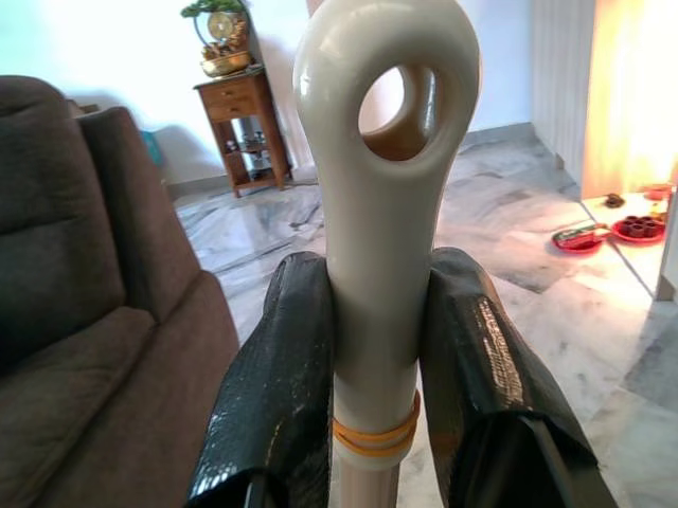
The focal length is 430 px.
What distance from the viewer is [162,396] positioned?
74.6cm

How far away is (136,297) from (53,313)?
0.14 m

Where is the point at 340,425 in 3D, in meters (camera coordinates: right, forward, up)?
(0.000, 0.097, -0.039)

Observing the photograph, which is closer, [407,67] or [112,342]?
[407,67]

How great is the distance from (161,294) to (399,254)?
79.0 centimetres

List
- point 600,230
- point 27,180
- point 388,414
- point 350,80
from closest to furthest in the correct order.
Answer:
1. point 350,80
2. point 388,414
3. point 27,180
4. point 600,230

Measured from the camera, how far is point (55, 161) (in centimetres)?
71.2

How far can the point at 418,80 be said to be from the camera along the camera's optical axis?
0.07 metres

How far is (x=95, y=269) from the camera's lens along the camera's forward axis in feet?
2.42

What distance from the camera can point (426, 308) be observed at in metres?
0.09

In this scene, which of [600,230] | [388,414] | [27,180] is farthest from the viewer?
[600,230]

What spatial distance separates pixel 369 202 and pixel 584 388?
1093 millimetres

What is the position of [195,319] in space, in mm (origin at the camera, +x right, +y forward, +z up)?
(-283, 835, -132)

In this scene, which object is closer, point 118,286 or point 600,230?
point 118,286

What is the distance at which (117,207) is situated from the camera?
2.459ft

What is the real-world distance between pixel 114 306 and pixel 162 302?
77 mm

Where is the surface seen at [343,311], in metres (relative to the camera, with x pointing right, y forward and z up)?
(0.000, 0.082, -0.011)

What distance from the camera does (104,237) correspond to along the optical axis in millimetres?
741

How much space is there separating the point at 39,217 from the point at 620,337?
128.3 cm

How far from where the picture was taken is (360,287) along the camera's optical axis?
0.255 ft

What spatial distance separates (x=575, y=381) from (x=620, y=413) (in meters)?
0.11

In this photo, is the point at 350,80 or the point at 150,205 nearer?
the point at 350,80

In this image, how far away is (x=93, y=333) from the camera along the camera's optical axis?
73.2cm
